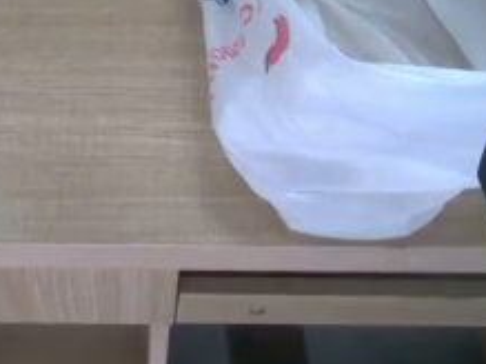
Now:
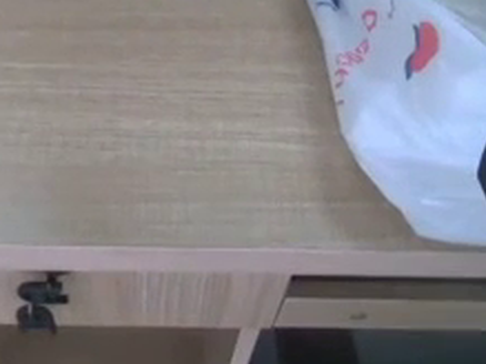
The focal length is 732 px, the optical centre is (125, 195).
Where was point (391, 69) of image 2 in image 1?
[256, 63]
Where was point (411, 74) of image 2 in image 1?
[269, 67]
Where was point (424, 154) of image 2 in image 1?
[282, 147]
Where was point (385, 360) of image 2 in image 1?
[334, 356]
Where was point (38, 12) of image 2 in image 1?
out of view
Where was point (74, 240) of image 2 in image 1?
out of view
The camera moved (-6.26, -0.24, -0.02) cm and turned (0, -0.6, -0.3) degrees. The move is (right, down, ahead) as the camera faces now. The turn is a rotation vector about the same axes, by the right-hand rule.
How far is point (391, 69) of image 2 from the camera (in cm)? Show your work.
In image 1: (256, 63)
Lens distortion: small
Corrected for the turn = (256, 63) rotated by (0, 0.6, 0.3) degrees = (265, 63)
Shift in x = 265 - 391 = -126 px
Pixels from centre = 265 - 125 = 140 px
Depth = (focal length × move right - pixels from centre × move ahead) / shift = (732 × (-6.26) - 140 × (-0.02)) / (-126) = (-4582.32 - (-2.8)) / (-126) = -4579.52 / (-126) = 36.3 cm
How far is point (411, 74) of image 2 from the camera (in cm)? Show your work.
In image 1: (269, 67)
Lens distortion: small
Corrected for the turn = (269, 67) rotated by (0, 0.6, 0.3) degrees = (278, 68)
Shift in x = 278 - 411 = -133 px
Pixels from centre = 278 - 125 = 153 px
Depth = (focal length × move right - pixels from centre × move ahead) / shift = (732 × (-6.26) - 153 × (-0.02)) / (-133) = (-4582.32 - (-3.06)) / (-133) = -4579.26 / (-133) = 34.4 cm
